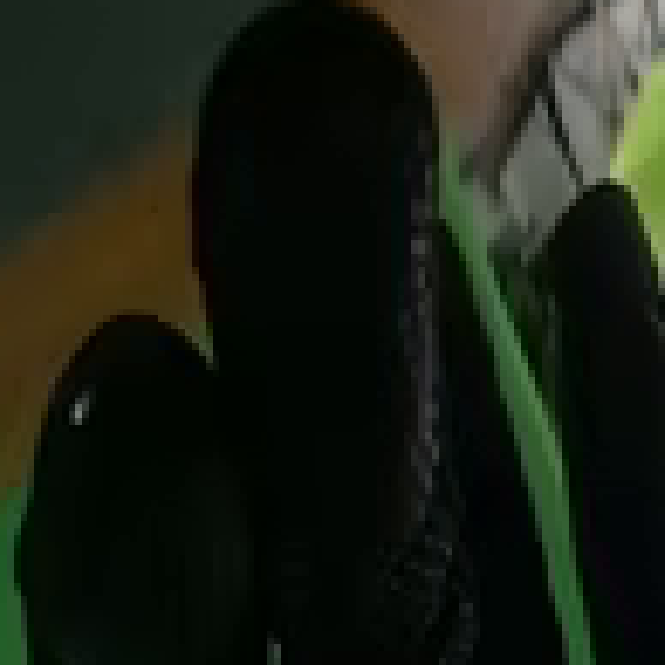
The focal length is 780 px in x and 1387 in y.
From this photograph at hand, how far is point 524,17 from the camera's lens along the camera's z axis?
515 mm

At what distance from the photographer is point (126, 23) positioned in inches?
11.36

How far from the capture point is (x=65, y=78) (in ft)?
0.937

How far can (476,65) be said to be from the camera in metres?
0.509

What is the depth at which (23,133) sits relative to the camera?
0.289 m

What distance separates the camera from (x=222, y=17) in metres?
0.318

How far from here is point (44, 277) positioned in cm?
34.2

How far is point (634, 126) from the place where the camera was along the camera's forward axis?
2.574m

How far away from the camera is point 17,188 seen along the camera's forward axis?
302 millimetres
